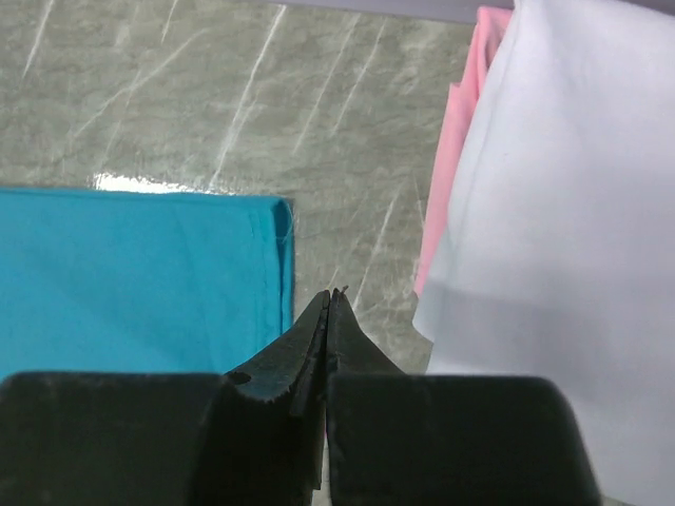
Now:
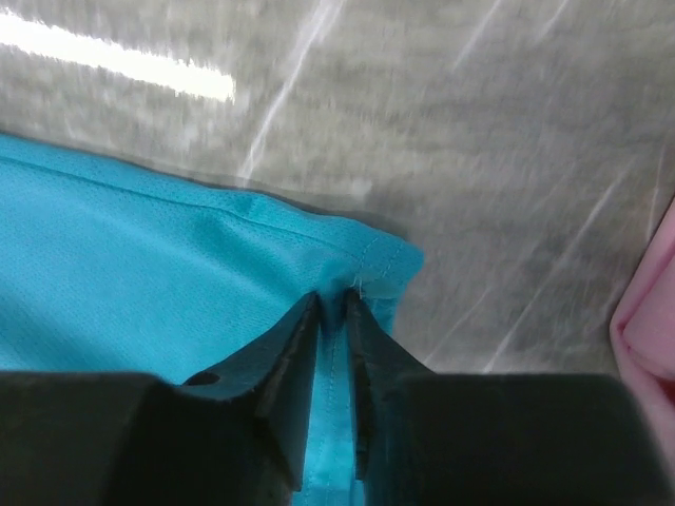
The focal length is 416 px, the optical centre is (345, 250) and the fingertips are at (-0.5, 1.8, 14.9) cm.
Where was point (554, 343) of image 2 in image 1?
[387, 303]
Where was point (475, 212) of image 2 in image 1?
[318, 223]
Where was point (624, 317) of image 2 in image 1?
[421, 283]
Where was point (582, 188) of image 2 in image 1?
[376, 204]
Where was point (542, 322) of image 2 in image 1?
[375, 289]
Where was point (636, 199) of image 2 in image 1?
[409, 208]
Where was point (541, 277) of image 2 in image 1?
[367, 259]
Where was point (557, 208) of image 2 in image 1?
[365, 216]
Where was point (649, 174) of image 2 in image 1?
[411, 193]
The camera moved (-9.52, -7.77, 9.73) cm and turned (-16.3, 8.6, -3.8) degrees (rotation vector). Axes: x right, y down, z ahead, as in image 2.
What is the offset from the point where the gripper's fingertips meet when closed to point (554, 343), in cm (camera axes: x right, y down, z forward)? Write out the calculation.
Match in image 1: (387, 303)
Lens distortion: small
Without the rotation = (387, 303) rotated by (16.3, -8.6, 3.8) degrees = (324, 184)
Disparity in x = 324 − 554 = -230 px
Pixels from centre = 324 − 345 = -21 px
Depth = (focal length × move right − pixels from centre × move ahead) / disparity = (416 × (-9.52) − (-21) × 9.73) / (-230) = (-3960.32 − (-204.33)) / (-230) = -3755.99 / (-230) = 16.3 cm
Right of the camera = (x − centre x) × depth / focal length = (554 − 345) × 16.3 / 416 = 8.2 cm
Down from the camera = (y − centre y) × depth / focal length = (343 − 250) × 16.3 / 416 = 3.6 cm
From the fingertips = (right, down, depth) − fingertips = (8.2, 3.6, 16.3) − (-0.5, 1.8, 14.9) = (8.7, 1.8, 1.4) cm
Would closing now pinch that exact spot? no
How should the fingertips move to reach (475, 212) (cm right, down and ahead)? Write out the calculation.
Match in image 1: (318, 223)
Lens distortion: small
Without the rotation = (318, 223) rotated by (16.3, -8.6, 3.8) degrees = (256, 92)
Disparity in x = 256 − 475 = -219 px
Pixels from centre = 256 − 345 = -89 px
Depth = (focal length × move right − pixels from centre × move ahead) / disparity = (416 × (-9.52) − (-89) × 9.73) / (-219) = (-3960.32 − (-865.97)) / (-219) = -3094.35 / (-219) = 14.1 cm
Right of the camera = (x − centre x) × depth / focal length = (475 − 345) × 14.1 / 416 = 4.4 cm
Down from the camera = (y − centre y) × depth / focal length = (212 − 250) × 14.1 / 416 = -1.3 cm
From the fingertips = (right, down, depth) − fingertips = (4.4, -1.3, 14.1) − (-0.5, 1.8, 14.9) = (4.9, -3.1, -0.8) cm
Would closing now pinch that exact spot? no
